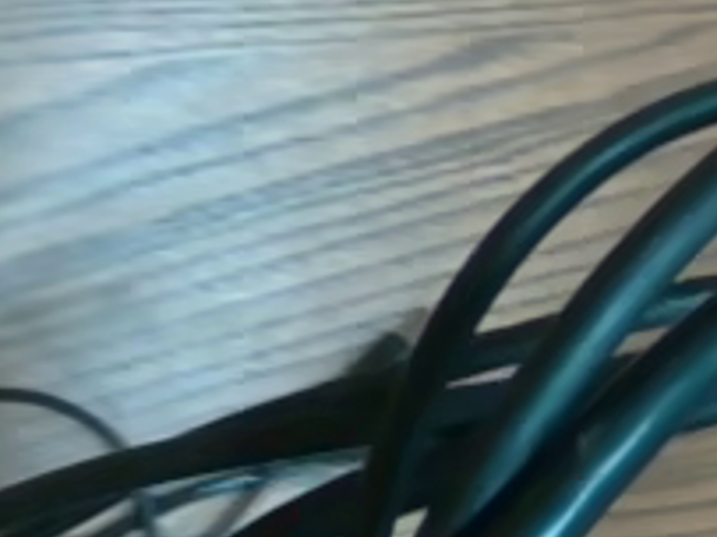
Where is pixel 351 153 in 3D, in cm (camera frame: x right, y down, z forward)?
(-0.2, -3.3, 33.8)

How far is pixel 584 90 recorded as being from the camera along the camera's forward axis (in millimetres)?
364

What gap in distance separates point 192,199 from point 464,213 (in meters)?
0.083

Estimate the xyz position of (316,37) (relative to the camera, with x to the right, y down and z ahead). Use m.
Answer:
(-0.012, -0.067, 0.336)

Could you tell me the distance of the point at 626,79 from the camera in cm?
36.9

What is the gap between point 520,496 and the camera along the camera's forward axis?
74 mm

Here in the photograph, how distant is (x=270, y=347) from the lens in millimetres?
327

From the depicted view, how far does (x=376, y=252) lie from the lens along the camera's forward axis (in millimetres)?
339

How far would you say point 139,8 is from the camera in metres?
0.320

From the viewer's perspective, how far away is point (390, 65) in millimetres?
343

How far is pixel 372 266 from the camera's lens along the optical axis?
0.338m

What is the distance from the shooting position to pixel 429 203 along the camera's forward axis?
345 mm

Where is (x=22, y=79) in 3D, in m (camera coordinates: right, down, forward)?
(-0.089, -0.050, 0.309)
